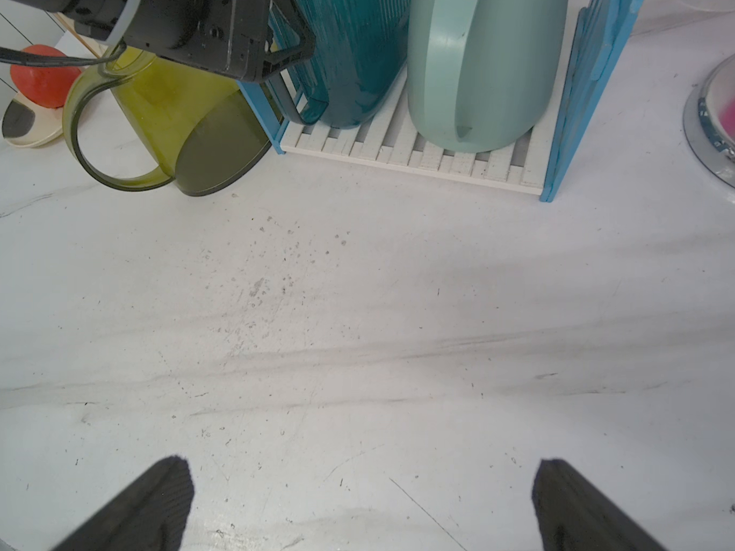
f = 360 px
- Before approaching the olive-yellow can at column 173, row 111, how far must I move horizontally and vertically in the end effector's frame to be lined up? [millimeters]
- Left: 200 mm, up: 60 mm
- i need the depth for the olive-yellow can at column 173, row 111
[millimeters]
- Approx. 367 mm
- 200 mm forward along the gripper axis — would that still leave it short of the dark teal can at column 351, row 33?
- Yes
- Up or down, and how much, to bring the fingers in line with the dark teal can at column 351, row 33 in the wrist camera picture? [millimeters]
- Up: 120 mm
